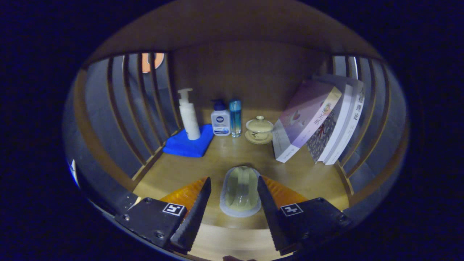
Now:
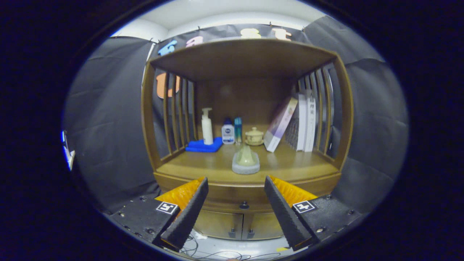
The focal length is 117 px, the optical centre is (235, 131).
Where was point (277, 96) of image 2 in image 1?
[300, 71]
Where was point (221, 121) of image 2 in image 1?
[210, 104]
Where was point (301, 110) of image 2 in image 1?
[342, 110]
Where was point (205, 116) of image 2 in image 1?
[184, 100]
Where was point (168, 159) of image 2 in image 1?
[142, 174]
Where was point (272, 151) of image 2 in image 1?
[283, 162]
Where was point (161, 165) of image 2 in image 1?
[136, 186]
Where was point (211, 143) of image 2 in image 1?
[197, 137]
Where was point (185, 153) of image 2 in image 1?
[163, 156]
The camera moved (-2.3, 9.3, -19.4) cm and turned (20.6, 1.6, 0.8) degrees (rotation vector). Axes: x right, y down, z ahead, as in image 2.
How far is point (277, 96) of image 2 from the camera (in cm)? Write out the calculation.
In image 1: (300, 71)
Lens distortion: too large to triangulate
Depth by eye ≈ 51.0 cm
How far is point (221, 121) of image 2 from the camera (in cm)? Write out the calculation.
In image 1: (210, 104)
Lens distortion: too large to triangulate
Depth by eye ≈ 57.3 cm
